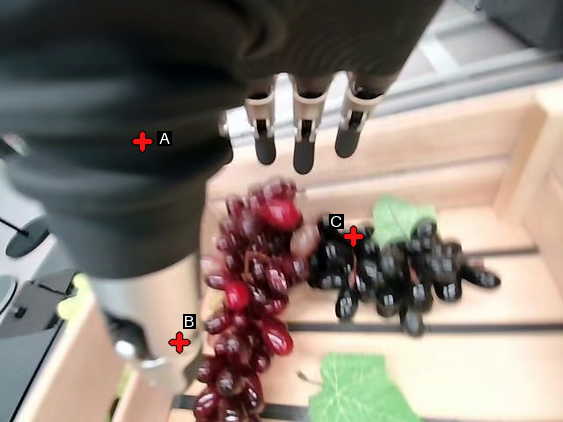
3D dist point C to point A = 241 mm
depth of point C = 265 mm
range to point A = 49 mm
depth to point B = 81 mm
